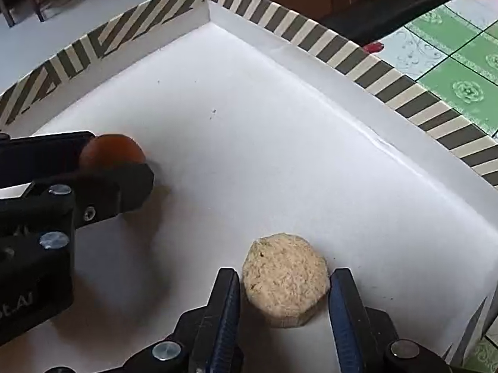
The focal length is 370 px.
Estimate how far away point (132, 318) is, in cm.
12.9
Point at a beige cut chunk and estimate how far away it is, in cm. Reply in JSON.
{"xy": [282, 274], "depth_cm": 11.4}
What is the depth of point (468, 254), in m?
0.14
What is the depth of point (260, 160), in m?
0.17
